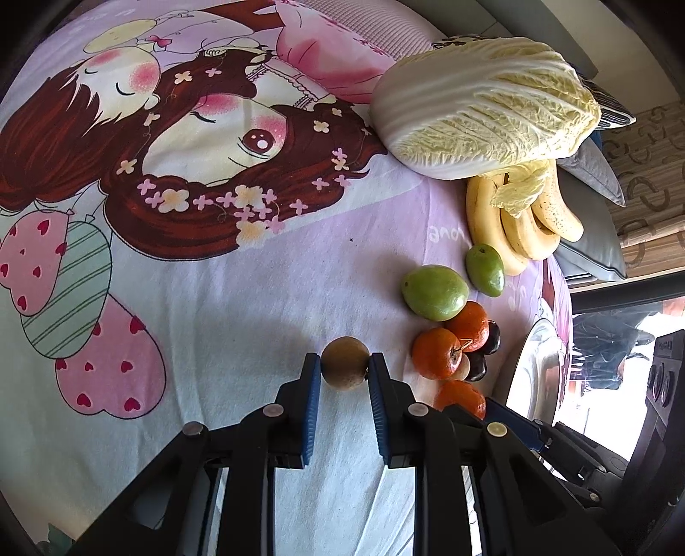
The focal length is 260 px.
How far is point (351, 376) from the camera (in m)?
0.12
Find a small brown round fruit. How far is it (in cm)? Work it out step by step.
Location: (346, 356)
Edge pixels: (339, 389), (349, 336)
Size in the image = √((349 − 339)² + (389 − 336)²) = 54 px
Real size ≈ 2.7 cm
Depth = focal length × real size ÷ size in the image = 260 × 2.7 ÷ 54 = 13.0 cm
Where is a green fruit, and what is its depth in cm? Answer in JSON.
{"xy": [433, 290], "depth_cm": 16.1}
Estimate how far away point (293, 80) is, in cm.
15.4
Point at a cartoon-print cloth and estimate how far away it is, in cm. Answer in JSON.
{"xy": [208, 213], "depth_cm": 12.3}
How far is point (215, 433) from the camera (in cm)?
7.2
